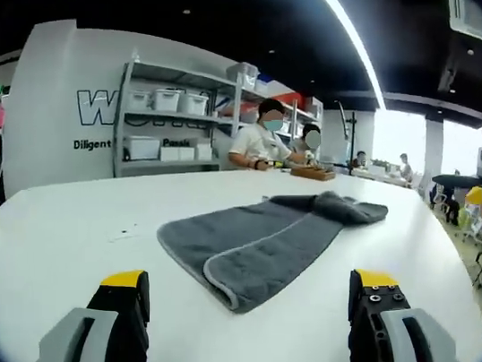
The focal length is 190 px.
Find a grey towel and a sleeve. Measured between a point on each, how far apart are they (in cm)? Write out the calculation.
Grey towel: pixel (245, 253), depth ≈ 26.9 cm
Sleeve: pixel (239, 147), depth ≈ 149.9 cm
Offset across the image ≈ 43.4 cm
Depth offset = 149.9 − 26.9 = 123.0 cm
Total distance = √(offset across the image² + depth offset²) = √(43.4² + 123.0²) = 130.4 cm
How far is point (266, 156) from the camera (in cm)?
156.0
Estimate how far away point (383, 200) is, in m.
0.74
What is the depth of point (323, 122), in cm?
577.3
